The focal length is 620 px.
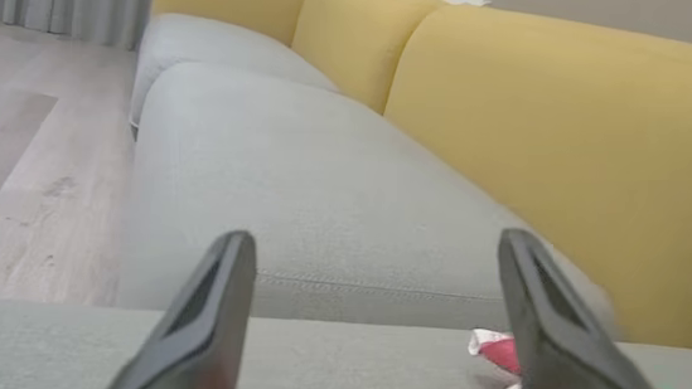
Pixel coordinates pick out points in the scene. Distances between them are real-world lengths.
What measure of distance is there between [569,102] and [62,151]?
1.303 metres

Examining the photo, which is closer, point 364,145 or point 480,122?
point 364,145

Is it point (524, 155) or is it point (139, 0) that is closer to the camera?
point (524, 155)

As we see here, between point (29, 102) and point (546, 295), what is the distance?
7.211ft

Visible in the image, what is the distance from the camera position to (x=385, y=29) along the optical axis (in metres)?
1.755

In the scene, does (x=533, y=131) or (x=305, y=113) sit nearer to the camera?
(x=533, y=131)

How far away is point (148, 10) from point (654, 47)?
301.4cm

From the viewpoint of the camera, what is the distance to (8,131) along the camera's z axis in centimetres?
170.1

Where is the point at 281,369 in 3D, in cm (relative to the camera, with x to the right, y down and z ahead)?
(-3.7, 10.3, 36.2)

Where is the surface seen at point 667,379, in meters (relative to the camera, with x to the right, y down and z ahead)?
(0.265, 0.153, 0.492)

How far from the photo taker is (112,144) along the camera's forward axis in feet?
6.001

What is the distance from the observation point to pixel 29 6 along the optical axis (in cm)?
320.7

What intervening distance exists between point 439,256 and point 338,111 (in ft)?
2.288

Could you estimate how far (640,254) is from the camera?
2.599 feet

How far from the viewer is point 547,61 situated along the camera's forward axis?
1084mm

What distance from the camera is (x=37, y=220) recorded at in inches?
49.93

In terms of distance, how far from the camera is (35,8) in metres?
3.214

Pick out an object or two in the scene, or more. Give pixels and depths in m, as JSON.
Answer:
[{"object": "yellow backrest", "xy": [637, 149], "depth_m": 0.839}]
